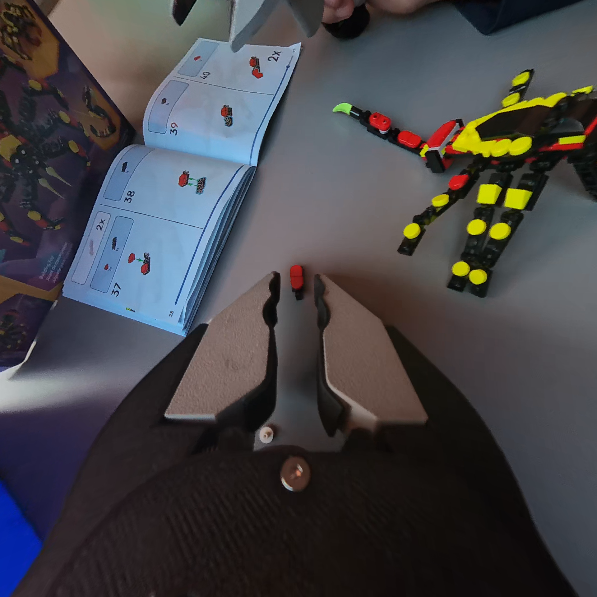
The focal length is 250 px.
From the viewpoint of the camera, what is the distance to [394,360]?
79mm

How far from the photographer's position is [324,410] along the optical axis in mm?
75

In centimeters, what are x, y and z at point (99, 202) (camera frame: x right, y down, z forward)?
(-14.7, -7.1, 18.5)

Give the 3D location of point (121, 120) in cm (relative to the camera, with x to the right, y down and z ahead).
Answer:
(-14.3, -14.4, 20.2)

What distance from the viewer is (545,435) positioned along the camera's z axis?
125mm

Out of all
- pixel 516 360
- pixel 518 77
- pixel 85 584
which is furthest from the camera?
pixel 518 77

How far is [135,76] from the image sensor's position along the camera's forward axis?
23.9 cm

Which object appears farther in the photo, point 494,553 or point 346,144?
point 346,144

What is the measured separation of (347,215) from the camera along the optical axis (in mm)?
172

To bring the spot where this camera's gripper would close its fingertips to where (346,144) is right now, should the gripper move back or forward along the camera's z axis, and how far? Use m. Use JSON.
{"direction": "forward", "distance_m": 0.036}

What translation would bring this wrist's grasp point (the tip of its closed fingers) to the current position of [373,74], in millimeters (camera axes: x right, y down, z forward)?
(62, -168, 53)

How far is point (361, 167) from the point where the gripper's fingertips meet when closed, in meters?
0.10

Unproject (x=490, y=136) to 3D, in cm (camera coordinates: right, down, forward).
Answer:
(9.8, -8.2, 12.8)

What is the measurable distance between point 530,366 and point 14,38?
327mm

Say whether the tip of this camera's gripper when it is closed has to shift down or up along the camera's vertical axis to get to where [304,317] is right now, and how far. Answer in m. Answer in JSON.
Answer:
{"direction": "down", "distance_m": 0.027}

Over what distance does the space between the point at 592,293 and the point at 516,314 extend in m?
0.04

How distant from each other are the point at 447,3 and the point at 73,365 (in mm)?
411

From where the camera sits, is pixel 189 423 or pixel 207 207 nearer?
pixel 189 423

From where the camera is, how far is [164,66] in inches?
9.38

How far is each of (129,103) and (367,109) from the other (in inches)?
8.46

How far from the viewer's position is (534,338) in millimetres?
138

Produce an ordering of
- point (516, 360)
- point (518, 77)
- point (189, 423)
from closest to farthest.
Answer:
point (189, 423) → point (516, 360) → point (518, 77)

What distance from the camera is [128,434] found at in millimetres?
60

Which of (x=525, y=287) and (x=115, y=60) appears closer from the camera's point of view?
(x=525, y=287)

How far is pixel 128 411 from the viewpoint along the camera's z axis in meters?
0.07

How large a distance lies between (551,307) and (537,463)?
0.269ft

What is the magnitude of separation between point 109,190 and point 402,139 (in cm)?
21.4
